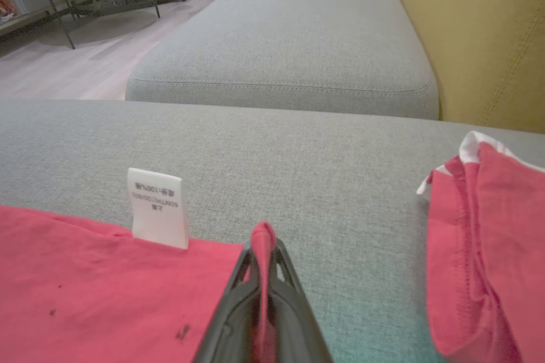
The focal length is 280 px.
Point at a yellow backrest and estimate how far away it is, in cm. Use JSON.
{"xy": [520, 52], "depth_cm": 31.1}
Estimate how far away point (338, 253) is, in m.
0.165
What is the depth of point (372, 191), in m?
0.200
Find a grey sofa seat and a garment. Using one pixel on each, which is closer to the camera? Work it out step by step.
Grey sofa seat: pixel (297, 54), depth ≈ 46.6 cm
Garment: pixel (522, 222), depth ≈ 12.9 cm
Depths: 12.9 < 46.6
Answer: garment
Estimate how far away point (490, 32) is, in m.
0.340
